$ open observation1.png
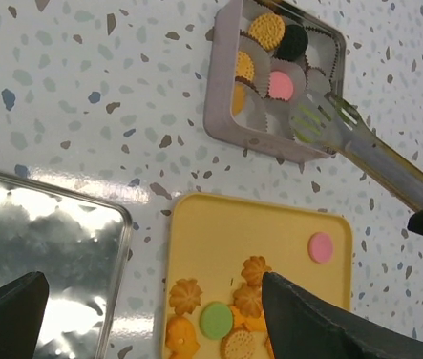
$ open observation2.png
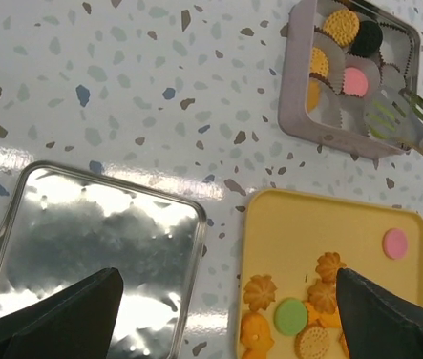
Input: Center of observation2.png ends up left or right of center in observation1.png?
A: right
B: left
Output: B
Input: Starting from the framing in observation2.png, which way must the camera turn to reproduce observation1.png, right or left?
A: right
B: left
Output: A
